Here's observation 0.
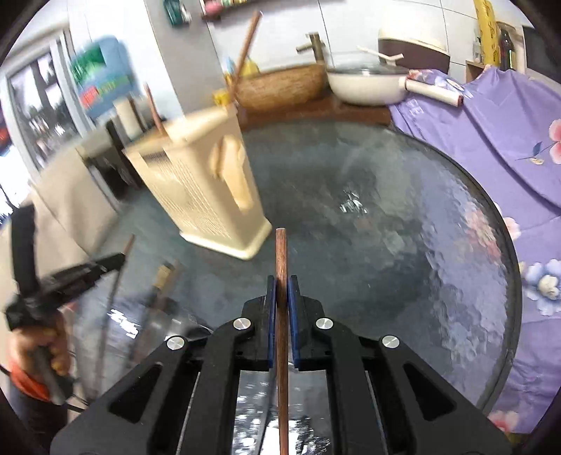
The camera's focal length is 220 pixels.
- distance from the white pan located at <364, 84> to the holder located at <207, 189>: 22in
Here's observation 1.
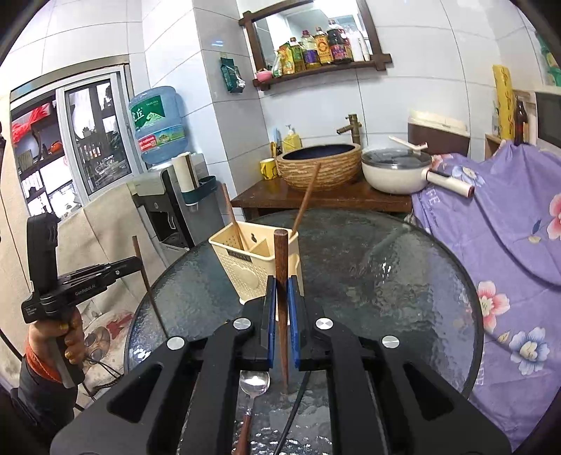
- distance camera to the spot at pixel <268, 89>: 43in
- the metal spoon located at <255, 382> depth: 10in
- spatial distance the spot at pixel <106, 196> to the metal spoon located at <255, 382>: 45in
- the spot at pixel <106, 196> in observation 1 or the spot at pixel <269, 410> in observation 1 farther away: the spot at pixel <106, 196> in observation 1
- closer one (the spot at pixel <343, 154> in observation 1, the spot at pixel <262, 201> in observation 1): the spot at pixel <343, 154> in observation 1
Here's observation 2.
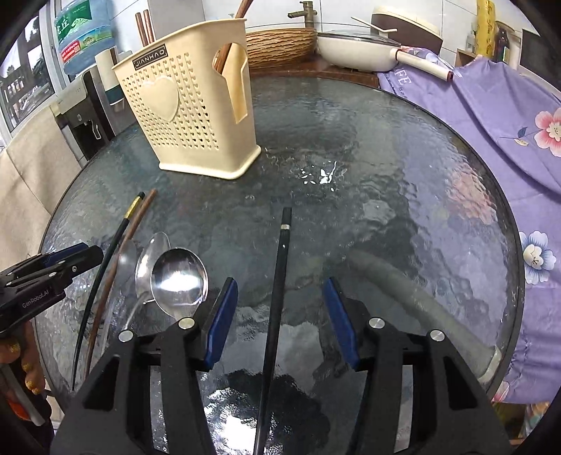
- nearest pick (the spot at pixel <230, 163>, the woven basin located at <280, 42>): the spot at pixel <230, 163>
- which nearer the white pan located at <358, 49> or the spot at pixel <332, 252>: the spot at pixel <332, 252>
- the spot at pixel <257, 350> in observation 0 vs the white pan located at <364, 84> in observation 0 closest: the spot at pixel <257, 350> in observation 0
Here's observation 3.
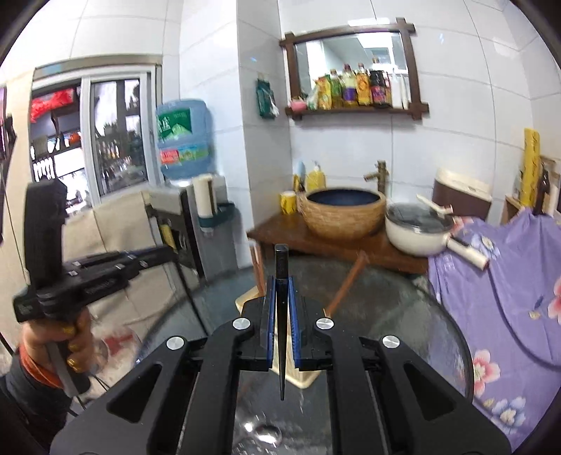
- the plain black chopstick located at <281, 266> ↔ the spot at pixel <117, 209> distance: 45in
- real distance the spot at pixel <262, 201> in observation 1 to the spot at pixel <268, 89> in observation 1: 29in
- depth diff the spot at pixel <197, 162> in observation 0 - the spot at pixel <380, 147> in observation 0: -8in
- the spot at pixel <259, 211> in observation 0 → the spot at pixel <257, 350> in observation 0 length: 8in
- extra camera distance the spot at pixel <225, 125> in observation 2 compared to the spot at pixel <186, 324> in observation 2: 4in
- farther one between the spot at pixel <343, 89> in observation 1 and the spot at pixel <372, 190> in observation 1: the spot at pixel <343, 89> in observation 1
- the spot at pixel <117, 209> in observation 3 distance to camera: 35in
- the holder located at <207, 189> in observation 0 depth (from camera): 7in
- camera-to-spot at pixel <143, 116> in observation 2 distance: 7in
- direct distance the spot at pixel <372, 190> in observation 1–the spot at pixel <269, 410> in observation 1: 31in
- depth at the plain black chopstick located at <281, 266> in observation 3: 5in
